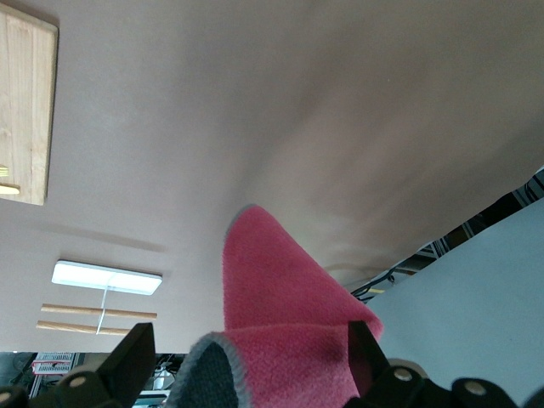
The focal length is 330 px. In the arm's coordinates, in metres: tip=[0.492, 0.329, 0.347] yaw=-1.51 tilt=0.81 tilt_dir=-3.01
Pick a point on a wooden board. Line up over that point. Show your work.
Wooden board: pixel (21, 103)
Spot straight below the gripper: (239, 18)
Offset right in the image ≈ -0.282 m
Offset up in the image ≈ -0.082 m
Image right, in the arm's axes = (cos(yaw), sin(yaw)) = (cos(-1.51), sin(-1.51)) = (0.061, -0.998)
Image up, in the arm's axes = (-sin(yaw), cos(yaw)) = (0.998, 0.061)
Move = offset right × image right + offset up × image up = -0.282 × (0.061, -0.998) + (-0.082) × (0.998, 0.061) = (-0.099, 0.276) m
Goal = tip + move = (0.492, 0.329) + (-0.099, 0.276) = (0.393, 0.605) m
Distance to move = √((-0.099)² + 0.276²) = 0.293 m
Already lined up (within 0.02 m)? 0.293 ≥ 0.02, so no
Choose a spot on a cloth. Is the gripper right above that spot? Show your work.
Cloth: pixel (280, 294)
Spot straight below the gripper: (239, 18)
Offset right in the image ≈ 0.017 m
Offset up in the image ≈ -0.024 m
Image right, in the arm's axes = (cos(yaw), sin(yaw)) = (cos(-1.51), sin(-1.51)) = (0.061, -0.998)
Image up, in the arm's axes = (-sin(yaw), cos(yaw)) = (0.998, 0.061)
Move = offset right × image right + offset up × image up = 0.017 × (0.061, -0.998) + (-0.024) × (0.998, 0.061) = (-0.023, -0.018) m
Goal = tip + move = (0.492, 0.329) + (-0.023, -0.018) = (0.469, 0.311) m
Distance to move = √((-0.023)² + (-0.018)²) = 0.029 m
Lined up (within 0.02 m)? 0.029 ≥ 0.02, so no
